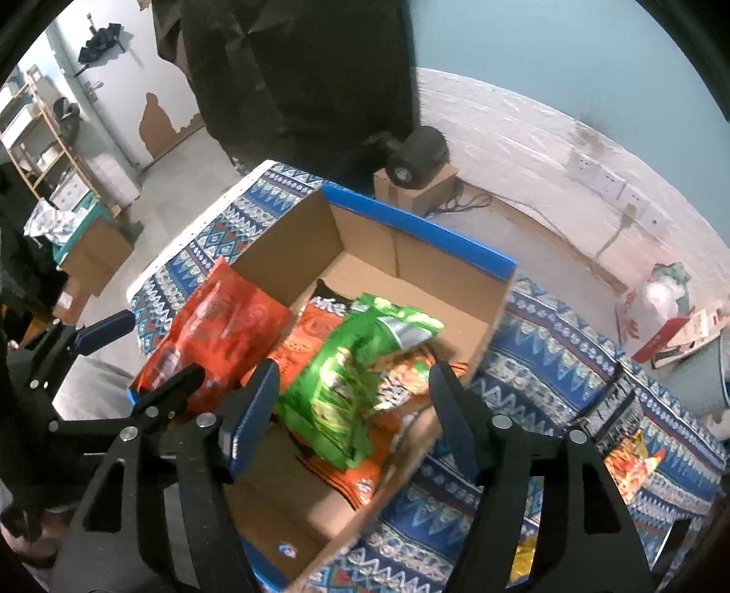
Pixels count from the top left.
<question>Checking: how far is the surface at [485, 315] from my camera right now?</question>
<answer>roughly 27.4 cm</answer>
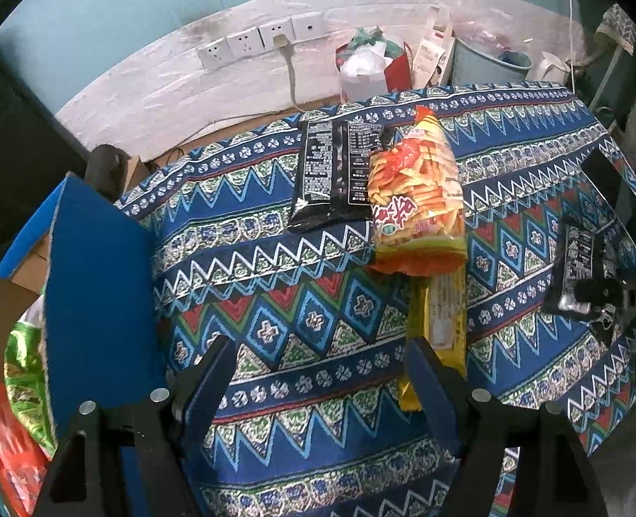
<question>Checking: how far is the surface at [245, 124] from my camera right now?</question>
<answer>roughly 78.5 cm</answer>
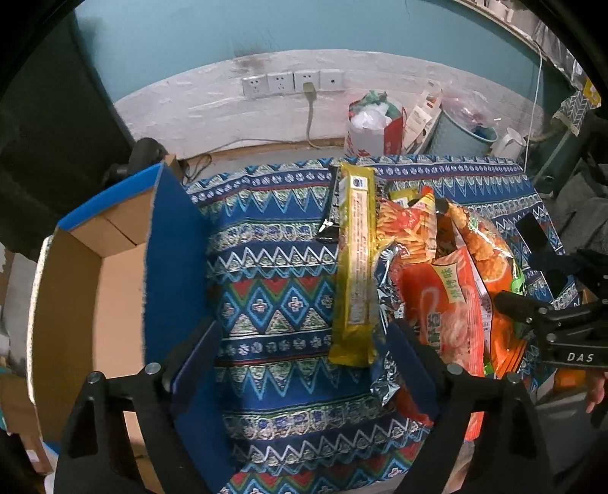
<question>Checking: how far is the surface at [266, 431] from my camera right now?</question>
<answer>roughly 16.7 cm</answer>
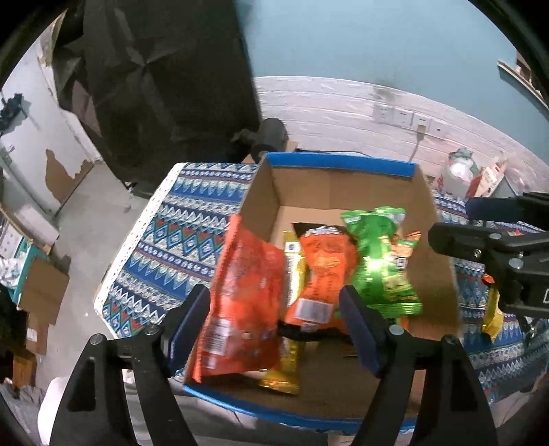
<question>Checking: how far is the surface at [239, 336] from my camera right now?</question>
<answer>roughly 16.4 cm</answer>
